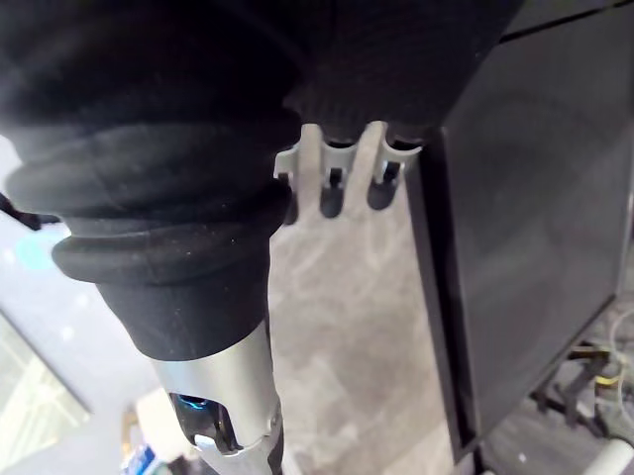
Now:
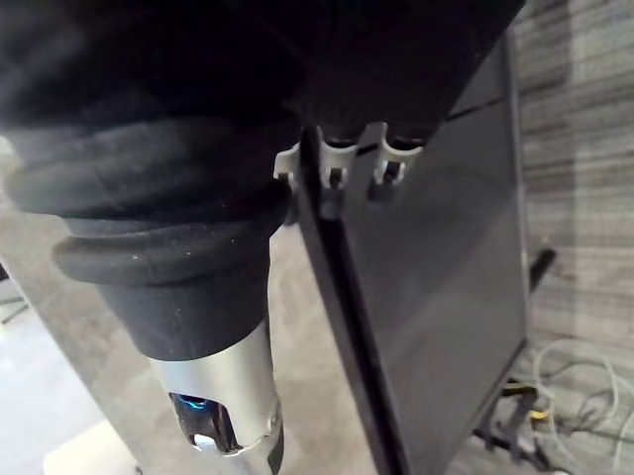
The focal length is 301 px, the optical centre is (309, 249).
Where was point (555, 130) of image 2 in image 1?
out of view
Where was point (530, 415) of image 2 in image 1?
[595, 380]
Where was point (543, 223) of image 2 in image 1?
out of view
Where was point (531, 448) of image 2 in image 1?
[590, 414]
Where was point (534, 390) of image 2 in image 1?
[606, 354]
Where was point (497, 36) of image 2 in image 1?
on the gripper
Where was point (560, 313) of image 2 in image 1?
out of view
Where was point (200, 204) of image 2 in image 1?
on the gripper
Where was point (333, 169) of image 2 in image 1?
on the gripper
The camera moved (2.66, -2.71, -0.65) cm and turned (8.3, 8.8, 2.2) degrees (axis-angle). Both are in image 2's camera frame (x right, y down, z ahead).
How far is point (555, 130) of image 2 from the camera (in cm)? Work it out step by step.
Match in image 1: out of view, so can't triangulate
Estimated depth ≈ 57.7 cm
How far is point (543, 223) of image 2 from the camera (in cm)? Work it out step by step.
Match in image 1: out of view, so can't triangulate
Estimated depth ≈ 65.8 cm
